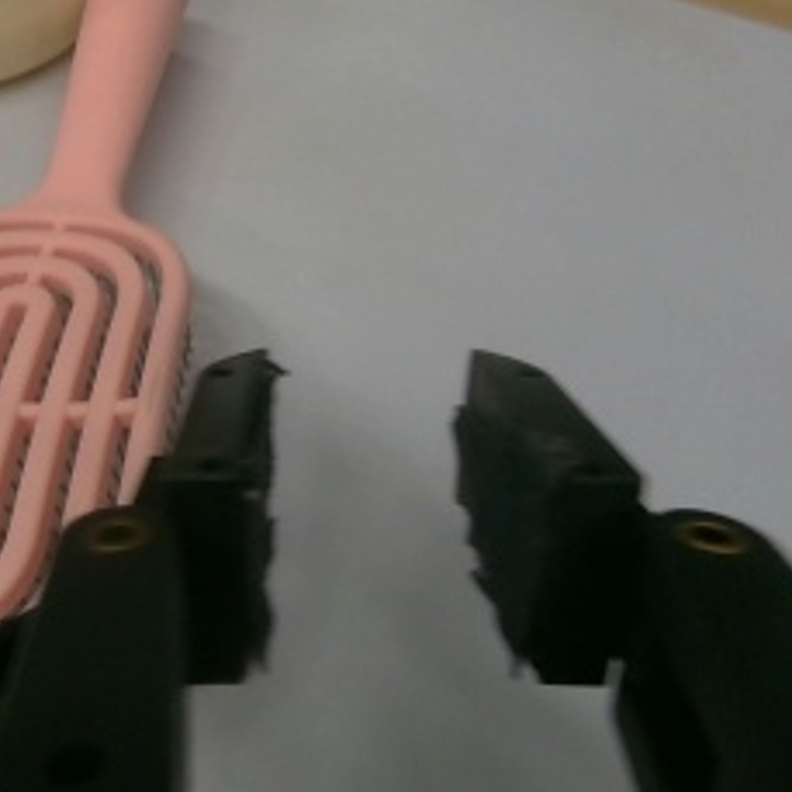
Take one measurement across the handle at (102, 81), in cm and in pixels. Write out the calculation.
Real size ≈ 2.2 cm
Edge pixels: (69, 72), (153, 95)
Size in the image = √((153 - 69)² + (95 - 72)²) = 87 px
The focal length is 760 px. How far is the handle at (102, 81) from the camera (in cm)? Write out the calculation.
Depth = focal length · real size / size in the image = 760 · 2.2 / 87 = 19.2 cm
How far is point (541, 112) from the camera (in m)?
0.240
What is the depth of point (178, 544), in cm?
7.7
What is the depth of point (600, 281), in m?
0.203
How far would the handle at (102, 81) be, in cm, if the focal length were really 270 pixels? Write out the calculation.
Depth = focal length · real size / size in the image = 270 · 2.2 / 87 = 6.8 cm
